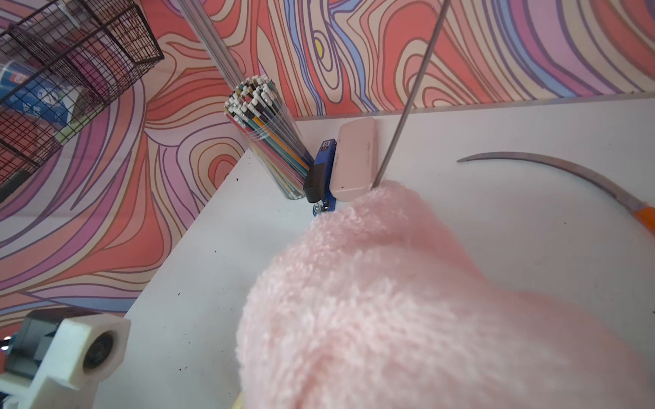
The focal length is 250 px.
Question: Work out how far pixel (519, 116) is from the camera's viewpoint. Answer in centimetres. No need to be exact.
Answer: 39

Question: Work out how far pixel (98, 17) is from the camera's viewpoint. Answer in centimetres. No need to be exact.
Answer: 40

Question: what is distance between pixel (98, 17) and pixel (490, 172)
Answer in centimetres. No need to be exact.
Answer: 67

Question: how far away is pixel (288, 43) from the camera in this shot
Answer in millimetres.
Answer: 527

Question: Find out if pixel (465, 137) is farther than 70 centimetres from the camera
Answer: nope

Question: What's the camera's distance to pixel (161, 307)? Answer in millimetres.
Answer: 431

